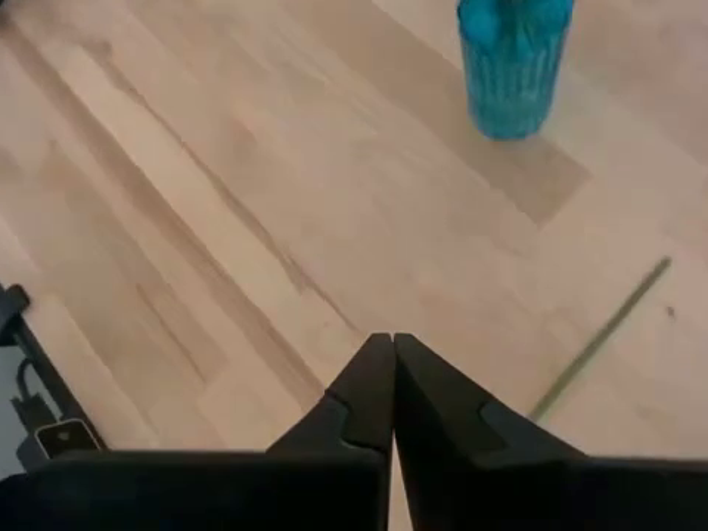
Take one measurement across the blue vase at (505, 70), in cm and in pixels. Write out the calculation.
Real span ≈ 5.0 cm
Edge pixels: (465, 70), (558, 70)
Span in the image = 558 − 465 = 93 px
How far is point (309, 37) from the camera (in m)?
0.39
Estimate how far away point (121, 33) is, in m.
0.45
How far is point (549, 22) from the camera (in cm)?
22.6
